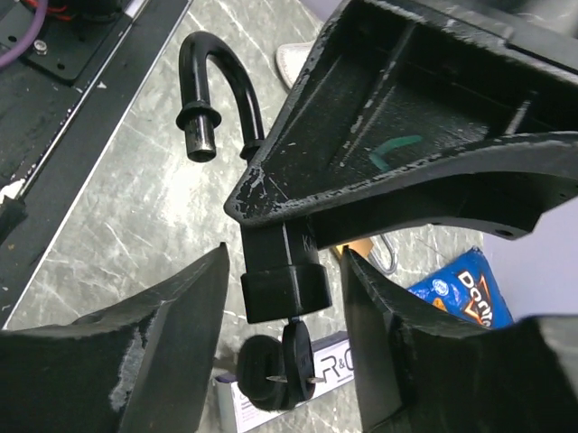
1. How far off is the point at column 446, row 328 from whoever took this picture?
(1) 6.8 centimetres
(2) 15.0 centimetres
1
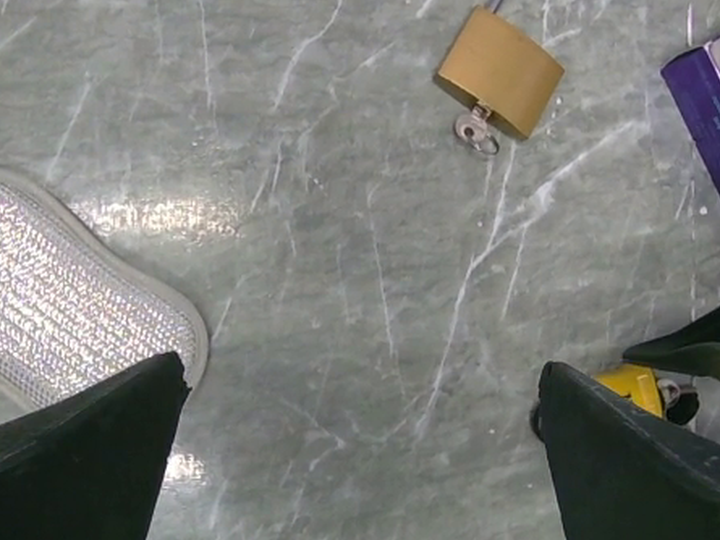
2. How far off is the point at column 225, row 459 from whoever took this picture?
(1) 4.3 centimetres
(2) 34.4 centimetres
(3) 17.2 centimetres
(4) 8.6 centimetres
2
